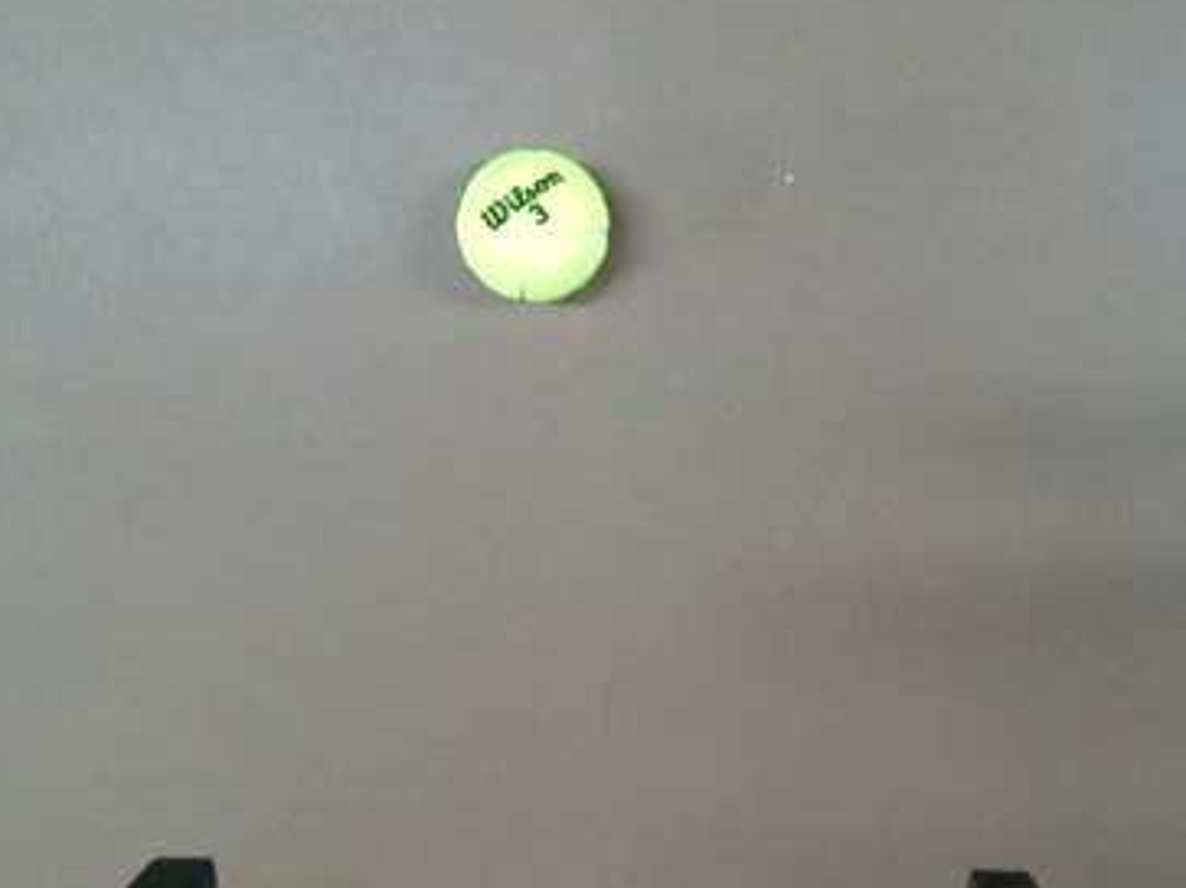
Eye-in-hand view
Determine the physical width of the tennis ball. Approx. 69 mm.
